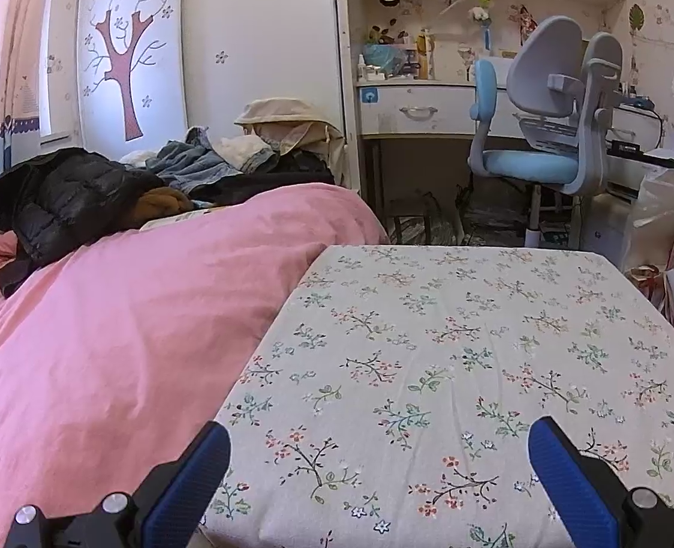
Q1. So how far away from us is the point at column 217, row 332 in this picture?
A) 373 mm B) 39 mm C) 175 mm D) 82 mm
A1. A) 373 mm

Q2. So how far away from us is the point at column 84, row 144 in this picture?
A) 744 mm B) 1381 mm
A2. B) 1381 mm

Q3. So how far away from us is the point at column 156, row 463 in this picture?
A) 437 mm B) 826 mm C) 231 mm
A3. C) 231 mm

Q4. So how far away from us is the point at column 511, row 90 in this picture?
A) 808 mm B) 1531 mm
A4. A) 808 mm

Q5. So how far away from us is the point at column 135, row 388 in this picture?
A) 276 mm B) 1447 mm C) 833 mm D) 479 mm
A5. A) 276 mm

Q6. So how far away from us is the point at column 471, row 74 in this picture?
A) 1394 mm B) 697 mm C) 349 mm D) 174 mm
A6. A) 1394 mm

